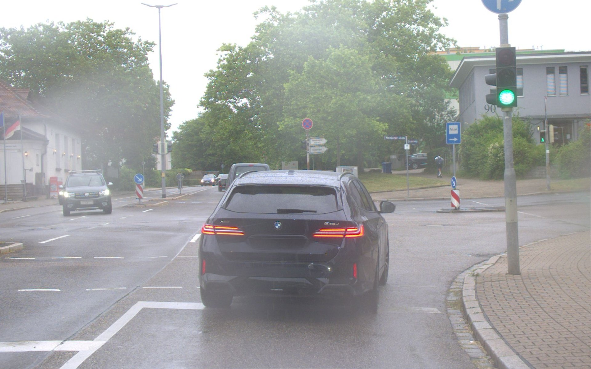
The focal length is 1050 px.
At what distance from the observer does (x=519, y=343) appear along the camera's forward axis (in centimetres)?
896

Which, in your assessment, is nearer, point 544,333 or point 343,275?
point 544,333

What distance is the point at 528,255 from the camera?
1770 cm

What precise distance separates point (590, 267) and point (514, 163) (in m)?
48.4

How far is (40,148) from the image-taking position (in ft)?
224

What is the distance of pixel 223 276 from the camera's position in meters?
10.2

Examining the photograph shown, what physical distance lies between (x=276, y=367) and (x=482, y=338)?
2.55m

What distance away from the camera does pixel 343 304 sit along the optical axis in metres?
10.3

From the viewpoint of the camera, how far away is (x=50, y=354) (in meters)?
8.40

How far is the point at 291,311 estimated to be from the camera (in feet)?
33.0

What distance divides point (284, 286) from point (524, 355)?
2555 millimetres

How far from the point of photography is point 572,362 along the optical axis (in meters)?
7.98

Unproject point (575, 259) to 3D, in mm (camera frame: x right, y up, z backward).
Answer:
(4392, -1220, -16436)

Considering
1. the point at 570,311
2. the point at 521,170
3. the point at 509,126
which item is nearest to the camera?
the point at 570,311

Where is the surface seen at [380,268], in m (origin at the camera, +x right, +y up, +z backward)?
(0.83, -0.83, -10.03)

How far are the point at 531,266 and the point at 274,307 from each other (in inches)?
274

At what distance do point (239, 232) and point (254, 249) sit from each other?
375 mm

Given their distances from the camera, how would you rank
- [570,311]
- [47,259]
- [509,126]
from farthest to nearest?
[509,126] → [47,259] → [570,311]

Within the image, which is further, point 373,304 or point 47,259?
point 47,259

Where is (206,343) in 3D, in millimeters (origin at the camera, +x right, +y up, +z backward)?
(-828, -1540, -10065)

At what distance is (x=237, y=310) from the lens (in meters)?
10.0

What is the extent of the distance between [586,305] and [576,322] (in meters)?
1.13

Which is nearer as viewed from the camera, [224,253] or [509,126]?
[224,253]
